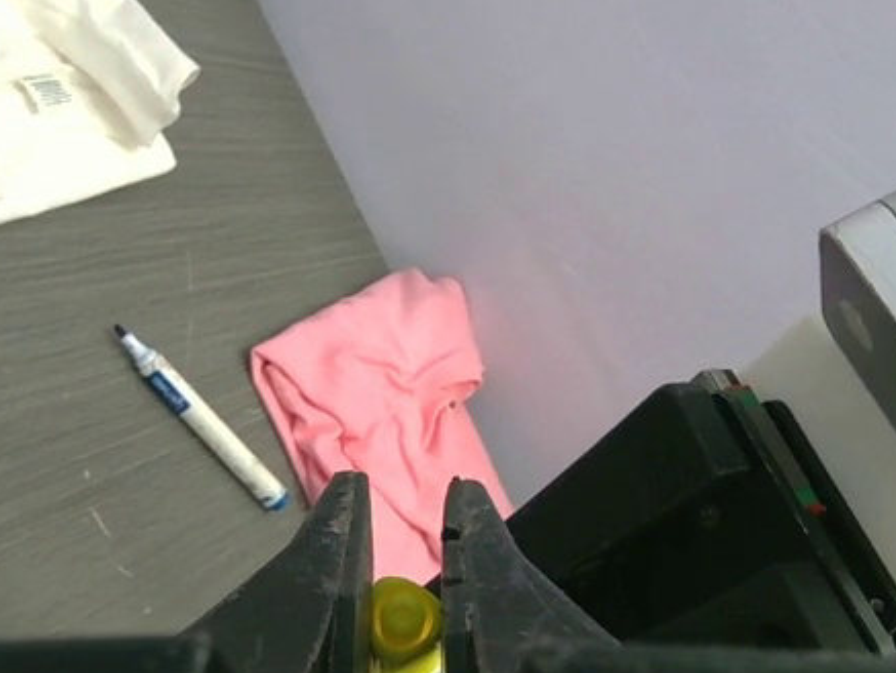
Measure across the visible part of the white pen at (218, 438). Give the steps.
Actual span ≈ 13.5 cm
Edge pixels: (114, 328), (283, 507)
Apparent span = √((283 - 114)² + (507 - 328)²) = 246 px
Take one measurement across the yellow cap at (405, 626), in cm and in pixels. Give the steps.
Actual span ≈ 1.1 cm
Edge pixels: (405, 579), (405, 659)
Apparent span = 659 - 579 = 80 px
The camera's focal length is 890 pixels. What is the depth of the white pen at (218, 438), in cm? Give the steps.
Depth = focal length × actual span / apparent span = 890 × 13.5 / 246 = 48.8 cm
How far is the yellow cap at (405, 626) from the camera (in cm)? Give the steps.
Depth = focal length × actual span / apparent span = 890 × 1.1 / 80 = 12.2 cm
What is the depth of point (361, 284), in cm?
68.4
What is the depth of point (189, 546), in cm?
45.1
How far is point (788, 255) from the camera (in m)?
0.645
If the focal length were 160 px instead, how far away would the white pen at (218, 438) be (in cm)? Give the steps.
Depth = focal length × actual span / apparent span = 160 × 13.5 / 246 = 8.8 cm
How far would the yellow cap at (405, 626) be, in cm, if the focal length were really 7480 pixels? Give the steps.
Depth = focal length × actual span / apparent span = 7480 × 1.1 / 80 = 102.8 cm
